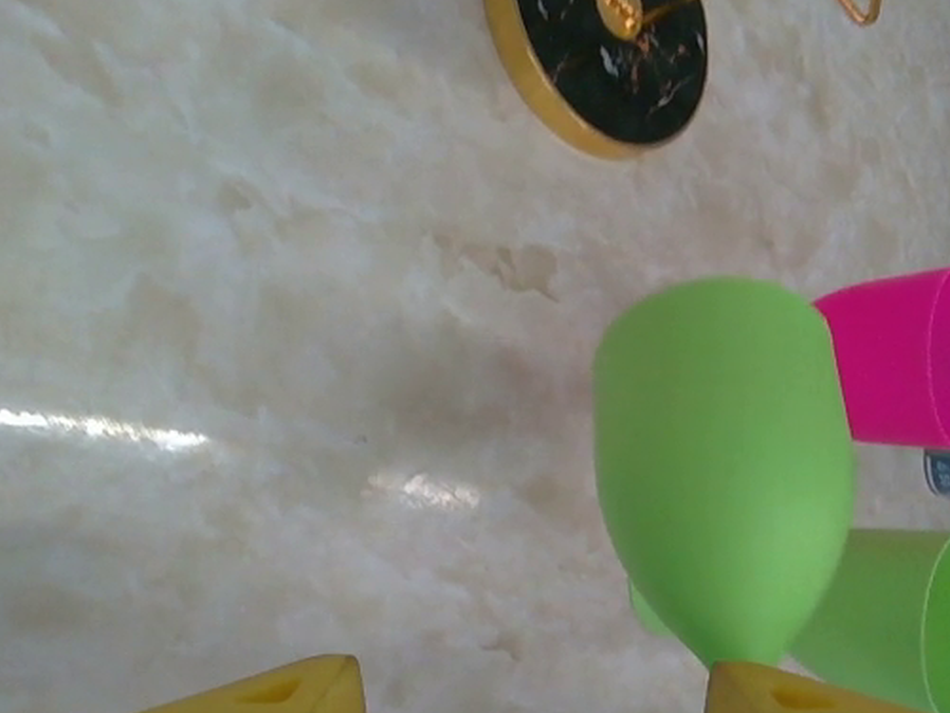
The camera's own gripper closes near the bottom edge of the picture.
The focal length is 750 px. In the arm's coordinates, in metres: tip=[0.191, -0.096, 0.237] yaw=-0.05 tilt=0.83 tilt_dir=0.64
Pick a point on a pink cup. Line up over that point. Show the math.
Pink cup: pixel (922, 359)
Spot straight below the gripper: (127, 529)
Offset right in the image ~ 0.258 m
Offset up in the image ~ 0.069 m
Image right, in the arm's axes = (cos(yaw), sin(yaw)) = (cos(-0.05), sin(-0.05)) = (0.999, -0.050)
Image up, in the arm's axes = (-sin(yaw), cos(yaw)) = (0.050, 0.999)
Move = offset right * image right + offset up * image up = 0.258 * (0.999, -0.050) + 0.069 * (0.050, 0.999) = (0.261, 0.056) m
Goal = tip + move = (0.191, -0.096) + (0.261, 0.056) = (0.452, -0.040) m
Distance to move = sqrt(0.261**2 + 0.056**2) = 0.267 m
Lined up already (within 0.02 m)? 0.267 >= 0.02, so no
